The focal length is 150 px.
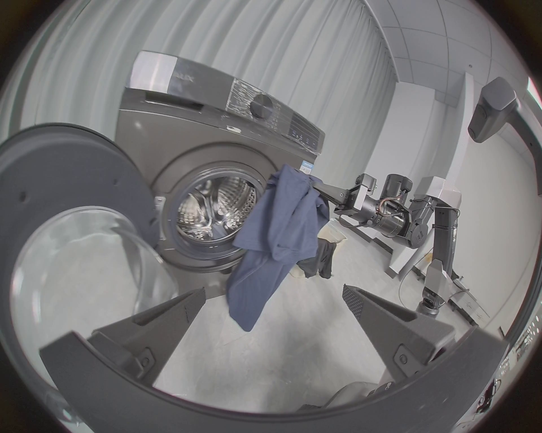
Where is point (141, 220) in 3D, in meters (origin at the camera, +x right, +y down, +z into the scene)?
(-0.239, 0.009, 0.218)

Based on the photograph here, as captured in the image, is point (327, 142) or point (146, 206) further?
point (327, 142)

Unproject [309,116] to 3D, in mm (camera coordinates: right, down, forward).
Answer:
(321, -817, 1037)

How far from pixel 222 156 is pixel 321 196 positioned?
0.253m

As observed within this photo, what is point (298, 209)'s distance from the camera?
0.259m

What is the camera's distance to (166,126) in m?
0.225

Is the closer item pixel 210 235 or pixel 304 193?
pixel 304 193

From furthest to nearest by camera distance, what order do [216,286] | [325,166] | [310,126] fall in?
[325,166], [216,286], [310,126]

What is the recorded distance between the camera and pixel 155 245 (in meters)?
0.288

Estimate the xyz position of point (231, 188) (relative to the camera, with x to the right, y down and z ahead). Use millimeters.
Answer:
(-198, -134, 712)

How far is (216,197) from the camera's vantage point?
691 millimetres

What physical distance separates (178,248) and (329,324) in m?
0.872

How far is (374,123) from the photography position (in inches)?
64.25

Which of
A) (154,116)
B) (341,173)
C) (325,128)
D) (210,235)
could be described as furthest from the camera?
(341,173)

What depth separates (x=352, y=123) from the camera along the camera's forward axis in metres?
1.370

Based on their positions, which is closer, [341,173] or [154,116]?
[154,116]

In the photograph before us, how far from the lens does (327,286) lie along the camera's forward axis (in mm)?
992

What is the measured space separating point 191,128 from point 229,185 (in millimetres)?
450

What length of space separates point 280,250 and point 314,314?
2.423 feet

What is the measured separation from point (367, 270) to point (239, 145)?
68.59 inches

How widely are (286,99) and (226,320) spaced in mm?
1342

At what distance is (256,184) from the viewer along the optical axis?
1.427 ft

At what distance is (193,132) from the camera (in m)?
0.262
